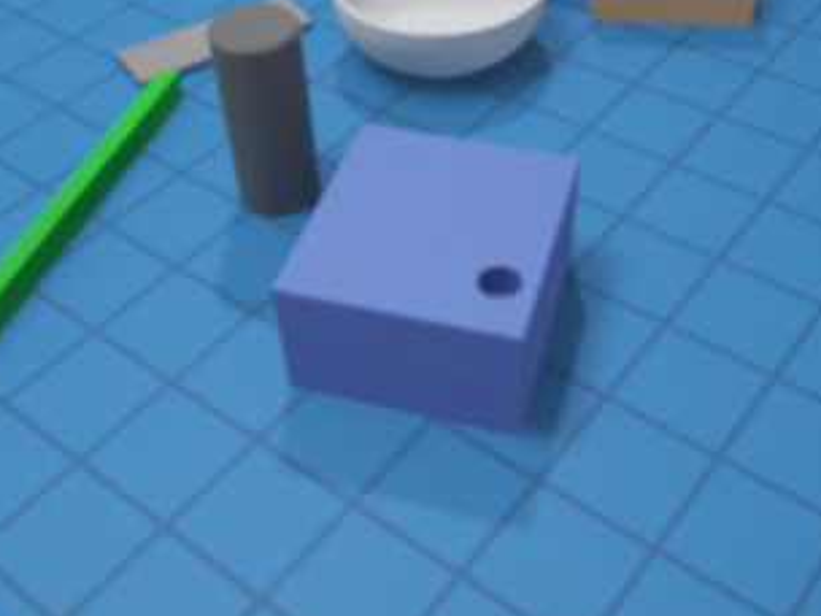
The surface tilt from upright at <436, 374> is 0 deg.
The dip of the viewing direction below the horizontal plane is 46 deg.
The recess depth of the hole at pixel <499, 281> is 13 mm.
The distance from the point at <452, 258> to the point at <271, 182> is 117 mm.
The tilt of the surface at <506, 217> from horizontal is 0 deg.
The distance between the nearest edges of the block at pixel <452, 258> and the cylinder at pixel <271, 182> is 29 mm.
